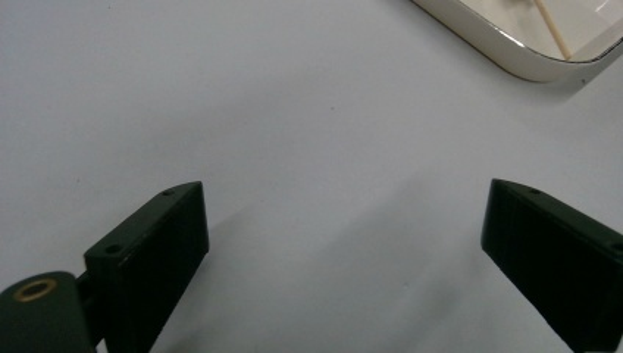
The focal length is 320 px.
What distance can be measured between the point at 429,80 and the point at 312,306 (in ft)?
0.401

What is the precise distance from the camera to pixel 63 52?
144mm

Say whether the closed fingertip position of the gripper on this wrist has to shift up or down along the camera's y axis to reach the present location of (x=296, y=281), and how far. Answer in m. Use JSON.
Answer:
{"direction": "down", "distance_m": 0.027}

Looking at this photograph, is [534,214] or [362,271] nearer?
[534,214]

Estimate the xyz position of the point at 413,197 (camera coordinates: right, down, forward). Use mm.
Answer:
(40, 8, 126)

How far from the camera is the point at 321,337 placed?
98mm

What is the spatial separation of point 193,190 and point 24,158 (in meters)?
0.083

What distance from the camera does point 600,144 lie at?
150 mm

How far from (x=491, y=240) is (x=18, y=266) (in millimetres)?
143

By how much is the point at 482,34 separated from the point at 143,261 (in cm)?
18.1

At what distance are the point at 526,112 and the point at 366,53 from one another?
84 millimetres

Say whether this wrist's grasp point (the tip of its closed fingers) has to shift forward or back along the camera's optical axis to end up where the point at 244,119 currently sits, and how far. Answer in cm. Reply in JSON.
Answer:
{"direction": "forward", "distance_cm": 2.2}

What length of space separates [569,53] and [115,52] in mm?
241

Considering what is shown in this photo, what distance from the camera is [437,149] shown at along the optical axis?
0.139m

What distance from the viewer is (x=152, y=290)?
0.214ft

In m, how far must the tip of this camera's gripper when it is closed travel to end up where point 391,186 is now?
0.026

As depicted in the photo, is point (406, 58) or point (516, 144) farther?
point (406, 58)

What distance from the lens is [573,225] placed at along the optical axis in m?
0.066

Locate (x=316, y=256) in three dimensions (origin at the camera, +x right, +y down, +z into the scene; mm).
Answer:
(2, 28, 110)

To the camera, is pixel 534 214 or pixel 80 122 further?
pixel 80 122

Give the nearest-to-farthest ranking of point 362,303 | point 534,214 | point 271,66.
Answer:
point 534,214 → point 362,303 → point 271,66

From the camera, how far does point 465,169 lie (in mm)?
135

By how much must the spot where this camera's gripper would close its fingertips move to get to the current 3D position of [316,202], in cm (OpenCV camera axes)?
(-0.8, 0.2, 0.7)

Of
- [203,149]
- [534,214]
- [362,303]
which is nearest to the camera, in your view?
[534,214]

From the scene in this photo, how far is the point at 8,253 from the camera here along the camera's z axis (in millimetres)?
100

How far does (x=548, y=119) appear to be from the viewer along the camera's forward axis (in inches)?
6.11

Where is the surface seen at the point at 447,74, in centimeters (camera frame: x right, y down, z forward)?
(7.0, -5.3, 16.3)
